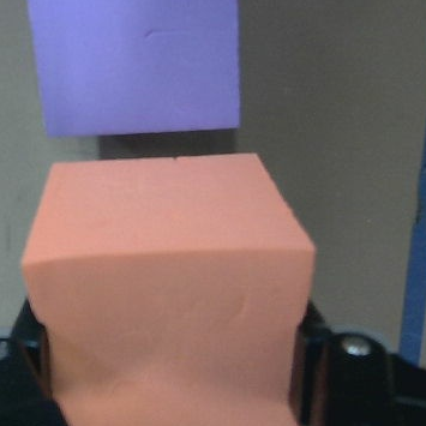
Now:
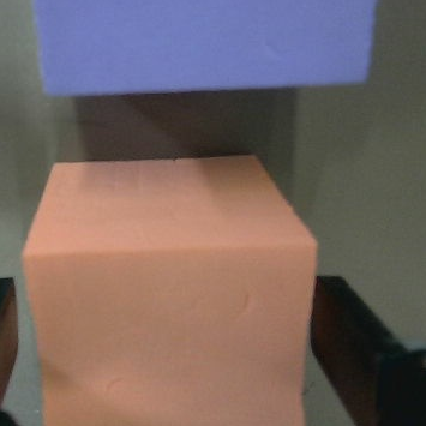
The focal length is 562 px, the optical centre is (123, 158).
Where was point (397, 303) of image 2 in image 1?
[327, 288]
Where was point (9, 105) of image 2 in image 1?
[33, 141]
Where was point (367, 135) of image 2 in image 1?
[291, 160]
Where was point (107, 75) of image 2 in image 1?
[82, 125]
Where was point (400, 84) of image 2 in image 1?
[311, 123]
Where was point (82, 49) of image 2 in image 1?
[67, 111]
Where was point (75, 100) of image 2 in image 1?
[79, 137]
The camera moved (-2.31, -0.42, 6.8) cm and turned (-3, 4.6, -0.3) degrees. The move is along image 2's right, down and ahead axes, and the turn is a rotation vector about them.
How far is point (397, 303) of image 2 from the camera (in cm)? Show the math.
Match in image 1: (327, 288)
Lens distortion: small
With the camera's turn undone = (327, 288) rotated by (3, -4.6, 0.3) degrees = (275, 255)
Parallax in x = 275 - 397 = -122 px
Pixels from centre = 275 - 123 = 152 px
Depth = (focal length * move right - pixels from centre * move ahead) / parallax = (562 * (-2.31) - 152 * 6.8) / (-122) = (-1298.22 - 1033.6) / (-122) = -2331.82 / (-122) = 19.1 cm
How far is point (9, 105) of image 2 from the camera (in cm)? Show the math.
Match in image 1: (33, 141)
Lens distortion: small
With the camera's turn undone = (33, 141) rotated by (3, -4.6, 0.3) degrees = (-14, 110)
Parallax in x = -14 - 9 = -23 px
Pixels from centre = -14 - 123 = -137 px
Depth = (focal length * move right - pixels from centre * move ahead) / parallax = (562 * (-2.31) - (-137) * 6.8) / (-23) = (-1298.22 - (-931.6)) / (-23) = -366.62 / (-23) = 15.9 cm
